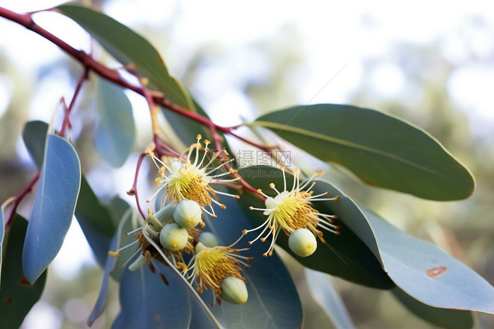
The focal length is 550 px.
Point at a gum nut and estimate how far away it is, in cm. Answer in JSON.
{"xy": [188, 213], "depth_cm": 20.0}
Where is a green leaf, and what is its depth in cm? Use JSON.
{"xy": [374, 148], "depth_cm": 26.9}
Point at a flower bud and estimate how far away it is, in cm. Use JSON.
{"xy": [173, 237], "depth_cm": 20.2}
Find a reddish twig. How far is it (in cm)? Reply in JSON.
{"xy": [135, 185], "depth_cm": 22.3}
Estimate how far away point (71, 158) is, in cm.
22.7
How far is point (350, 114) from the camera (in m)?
0.269
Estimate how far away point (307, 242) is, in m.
0.206
